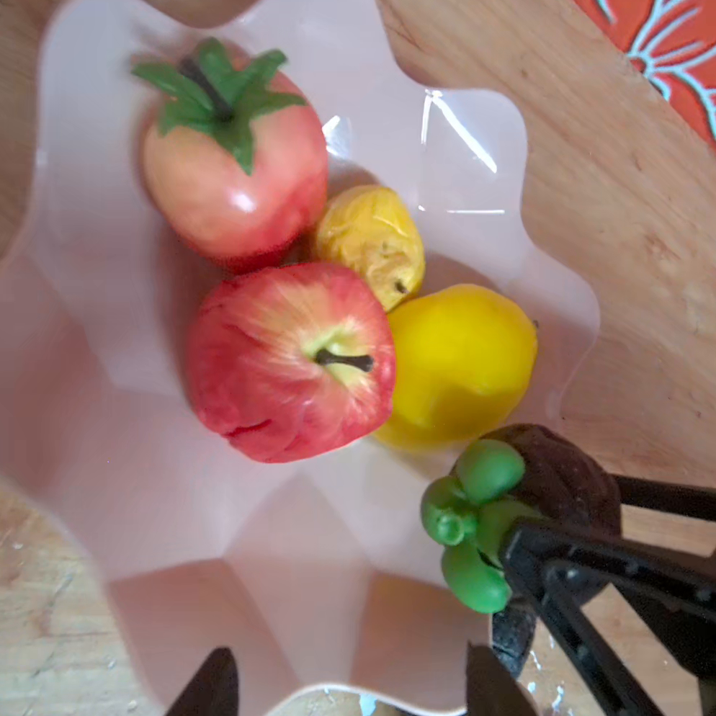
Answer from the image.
closer_to_gripper the pale pink fruit bowl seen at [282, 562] vs the lemon seen at [464, 331] ... the pale pink fruit bowl
